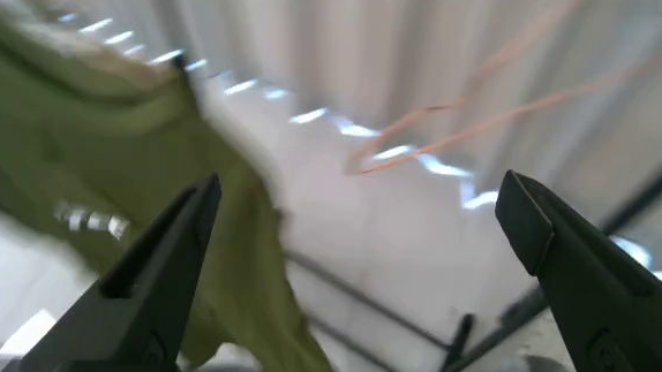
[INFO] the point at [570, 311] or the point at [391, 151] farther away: point at [391, 151]
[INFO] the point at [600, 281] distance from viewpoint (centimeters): 12
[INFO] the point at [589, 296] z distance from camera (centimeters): 13
